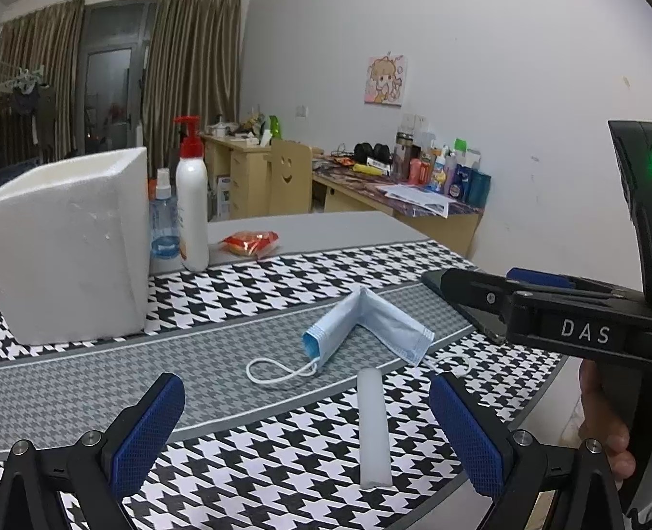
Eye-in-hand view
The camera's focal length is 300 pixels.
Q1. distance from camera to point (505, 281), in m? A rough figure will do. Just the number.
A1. 0.12

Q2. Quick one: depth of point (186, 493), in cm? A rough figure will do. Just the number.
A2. 13

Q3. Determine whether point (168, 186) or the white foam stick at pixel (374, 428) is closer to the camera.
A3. white foam stick at pixel (374, 428)

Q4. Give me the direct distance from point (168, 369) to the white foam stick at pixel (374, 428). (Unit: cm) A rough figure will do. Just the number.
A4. 18

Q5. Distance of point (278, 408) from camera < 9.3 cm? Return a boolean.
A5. false

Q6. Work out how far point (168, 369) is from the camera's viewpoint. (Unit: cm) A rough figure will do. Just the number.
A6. 22

